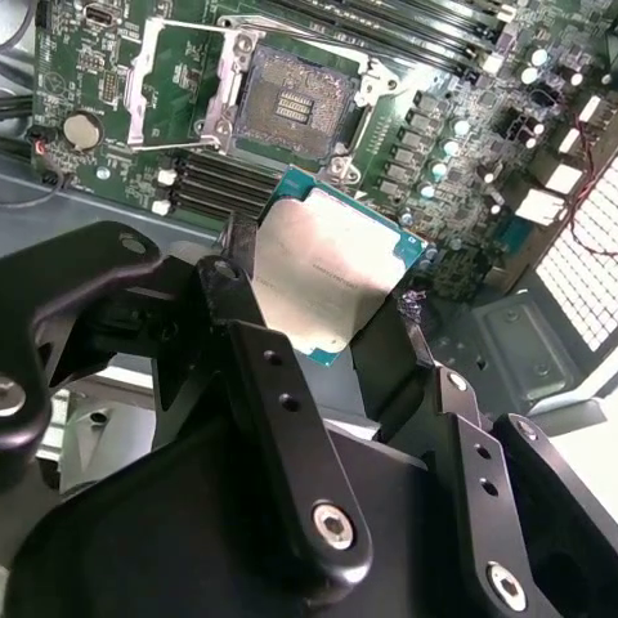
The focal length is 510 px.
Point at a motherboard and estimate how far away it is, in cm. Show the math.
Location: (420, 106)
Edge pixels: (36, 150), (569, 150)
Size in pixels = 569 - 36 = 533 px
Physical size ~ 30.3 cm
Distance from the camera = focal length * physical size / size in pixels = 510 * 30.3 / 533 = 29.0 cm
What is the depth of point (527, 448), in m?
0.108
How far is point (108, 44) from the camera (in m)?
0.271
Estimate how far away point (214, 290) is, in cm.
10.3
